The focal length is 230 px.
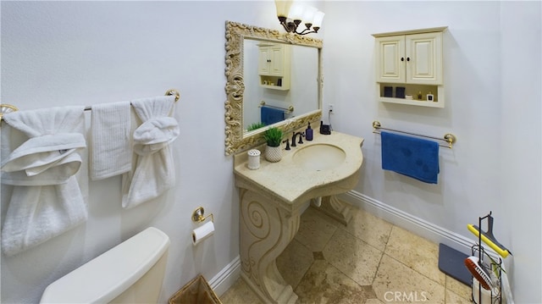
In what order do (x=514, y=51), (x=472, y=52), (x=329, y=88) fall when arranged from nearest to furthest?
(x=514, y=51), (x=472, y=52), (x=329, y=88)

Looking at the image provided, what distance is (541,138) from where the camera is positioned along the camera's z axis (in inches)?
34.3

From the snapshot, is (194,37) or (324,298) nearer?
(194,37)

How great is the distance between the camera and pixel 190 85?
109 cm

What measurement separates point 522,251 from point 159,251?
170 cm

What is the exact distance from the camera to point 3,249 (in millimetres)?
671

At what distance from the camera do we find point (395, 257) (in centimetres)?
178

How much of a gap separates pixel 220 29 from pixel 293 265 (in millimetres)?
1663

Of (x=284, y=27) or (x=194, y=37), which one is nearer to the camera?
(x=194, y=37)

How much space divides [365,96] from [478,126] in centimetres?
82

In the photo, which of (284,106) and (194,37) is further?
(284,106)

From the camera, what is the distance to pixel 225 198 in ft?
4.64

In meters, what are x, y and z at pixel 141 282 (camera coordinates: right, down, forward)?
(-0.49, 0.49, 0.85)

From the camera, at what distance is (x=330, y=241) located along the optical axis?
1.96 m

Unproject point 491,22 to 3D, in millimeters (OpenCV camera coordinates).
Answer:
(1335, -784, 1366)

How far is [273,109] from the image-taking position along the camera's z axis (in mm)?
1669

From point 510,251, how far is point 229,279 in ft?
5.83

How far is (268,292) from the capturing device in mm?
1406

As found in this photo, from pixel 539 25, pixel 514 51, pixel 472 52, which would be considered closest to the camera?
pixel 539 25

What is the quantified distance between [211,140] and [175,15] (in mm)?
597

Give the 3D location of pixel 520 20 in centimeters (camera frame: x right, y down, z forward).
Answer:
(119, -63, 108)

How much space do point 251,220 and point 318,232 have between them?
2.91 feet

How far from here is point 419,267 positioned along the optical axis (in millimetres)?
1679
